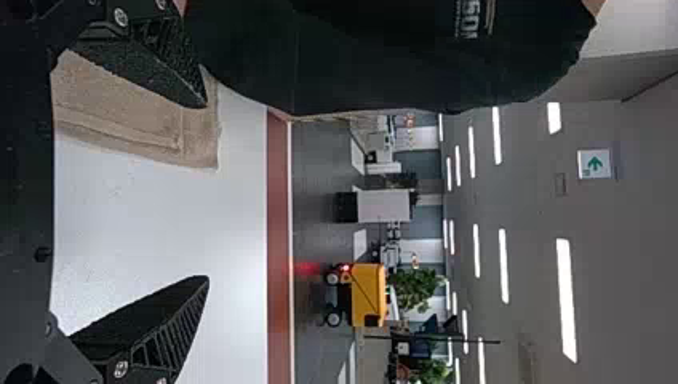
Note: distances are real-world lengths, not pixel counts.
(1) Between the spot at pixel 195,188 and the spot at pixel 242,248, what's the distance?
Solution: approx. 14 centimeters
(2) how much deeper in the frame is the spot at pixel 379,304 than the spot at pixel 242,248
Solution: approx. 368 centimeters
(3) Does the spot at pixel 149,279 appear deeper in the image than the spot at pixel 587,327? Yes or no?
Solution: no
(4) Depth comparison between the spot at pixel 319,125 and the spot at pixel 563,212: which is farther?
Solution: the spot at pixel 319,125
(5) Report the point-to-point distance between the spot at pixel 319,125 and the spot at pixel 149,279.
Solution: approx. 416 centimeters
